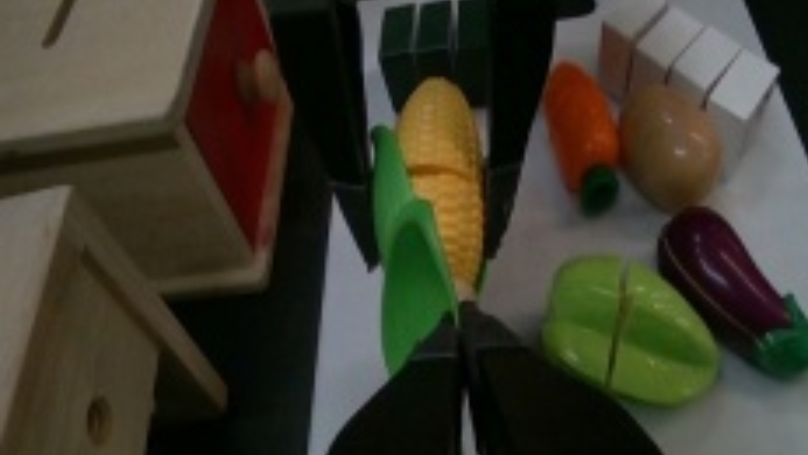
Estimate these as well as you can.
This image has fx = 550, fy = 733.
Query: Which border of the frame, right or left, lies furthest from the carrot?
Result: left
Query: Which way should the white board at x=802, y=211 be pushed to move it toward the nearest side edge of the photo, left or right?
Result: right
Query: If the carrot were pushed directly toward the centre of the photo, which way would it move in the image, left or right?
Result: left
